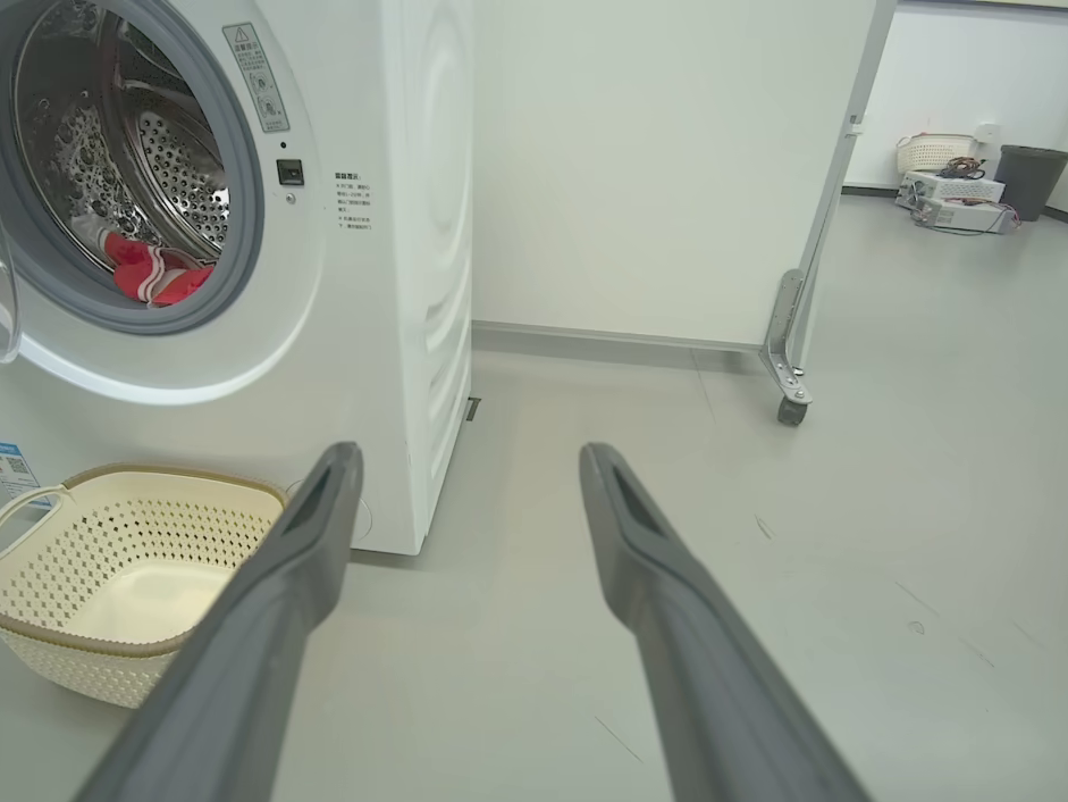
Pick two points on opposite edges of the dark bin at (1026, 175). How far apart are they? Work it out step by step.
Actual span: about 24.9 cm
Edge pixels: (999, 160), (1052, 190)
Span in pixels = sqrt((1052 - 999)^2 + (190 - 160)^2) = 61 px
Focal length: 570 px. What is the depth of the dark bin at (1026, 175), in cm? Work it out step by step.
Distance = focal length * actual span / span in pixels = 570 * 24.9 / 61 = 232.7 cm
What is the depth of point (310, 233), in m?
0.499
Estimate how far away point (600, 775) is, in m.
0.526
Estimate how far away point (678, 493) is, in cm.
87.0
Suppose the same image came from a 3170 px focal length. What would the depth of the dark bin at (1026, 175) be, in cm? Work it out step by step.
Distance = focal length * actual span / span in pixels = 3170 * 24.9 / 61 = 1294.0 cm
